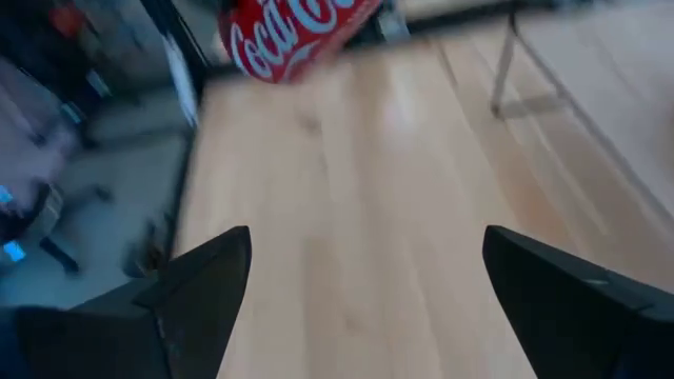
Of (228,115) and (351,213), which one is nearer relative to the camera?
(351,213)

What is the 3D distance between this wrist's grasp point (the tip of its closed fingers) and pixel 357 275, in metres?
0.329

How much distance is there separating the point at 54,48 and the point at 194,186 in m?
2.357

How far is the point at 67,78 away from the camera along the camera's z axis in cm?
221.0

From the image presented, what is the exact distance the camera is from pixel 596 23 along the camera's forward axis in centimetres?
40.3

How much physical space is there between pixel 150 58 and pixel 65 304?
6.117 ft

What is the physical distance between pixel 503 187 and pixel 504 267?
0.408 m

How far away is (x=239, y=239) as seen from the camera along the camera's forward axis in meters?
0.094

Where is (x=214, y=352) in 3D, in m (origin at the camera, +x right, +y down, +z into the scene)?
(-0.029, 0.039, 0.082)

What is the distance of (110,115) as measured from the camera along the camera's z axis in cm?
222.1

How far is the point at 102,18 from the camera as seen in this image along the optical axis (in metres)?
2.498

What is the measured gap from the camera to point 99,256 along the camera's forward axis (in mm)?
1552

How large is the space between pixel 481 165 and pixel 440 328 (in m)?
0.239

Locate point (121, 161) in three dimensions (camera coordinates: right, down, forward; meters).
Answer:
(-1.212, -0.163, 1.924)

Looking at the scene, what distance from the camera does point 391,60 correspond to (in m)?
0.673

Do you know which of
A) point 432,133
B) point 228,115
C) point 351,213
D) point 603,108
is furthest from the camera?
point 228,115

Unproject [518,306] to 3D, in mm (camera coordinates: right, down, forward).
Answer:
(48, 31, 91)

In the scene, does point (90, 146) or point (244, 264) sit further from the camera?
point (90, 146)

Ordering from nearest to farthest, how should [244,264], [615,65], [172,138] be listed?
[244,264] < [615,65] < [172,138]

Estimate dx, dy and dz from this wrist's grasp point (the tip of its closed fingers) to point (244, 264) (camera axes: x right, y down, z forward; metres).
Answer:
(-0.037, 0.003, -0.010)

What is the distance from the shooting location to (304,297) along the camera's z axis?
42.2 centimetres

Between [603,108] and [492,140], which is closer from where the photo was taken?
[603,108]

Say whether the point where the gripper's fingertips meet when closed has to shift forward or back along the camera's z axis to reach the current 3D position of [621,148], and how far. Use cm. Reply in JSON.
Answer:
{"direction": "forward", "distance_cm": 19.0}

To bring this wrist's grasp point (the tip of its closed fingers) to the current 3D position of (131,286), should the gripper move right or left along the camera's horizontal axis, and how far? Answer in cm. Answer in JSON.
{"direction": "left", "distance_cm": 5.1}

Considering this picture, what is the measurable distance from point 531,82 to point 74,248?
1.927m

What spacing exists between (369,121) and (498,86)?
0.217m

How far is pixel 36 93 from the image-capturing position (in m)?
2.125
